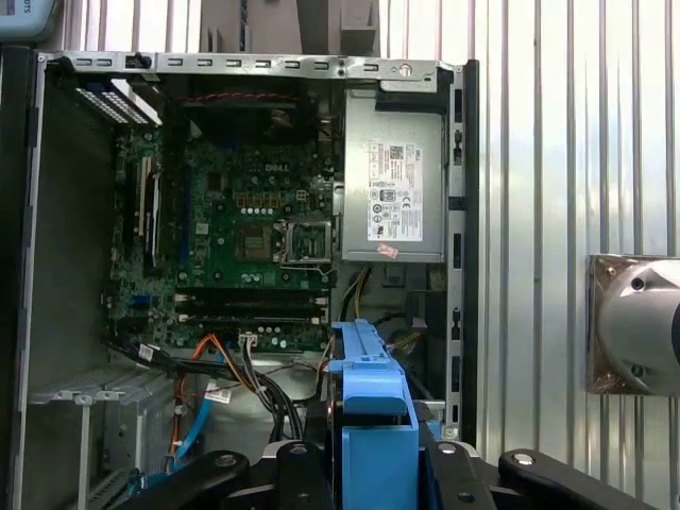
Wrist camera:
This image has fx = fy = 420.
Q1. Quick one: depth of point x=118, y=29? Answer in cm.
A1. Estimated at 49.6 cm.

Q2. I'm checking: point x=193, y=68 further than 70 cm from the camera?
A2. No

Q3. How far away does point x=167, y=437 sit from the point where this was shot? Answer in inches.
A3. Looks like 15.2 in.

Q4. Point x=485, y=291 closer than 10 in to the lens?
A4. No

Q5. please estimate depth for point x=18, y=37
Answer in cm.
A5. Roughly 46.9 cm.

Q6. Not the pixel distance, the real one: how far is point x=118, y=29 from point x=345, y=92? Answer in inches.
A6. It's about 13.5 in.

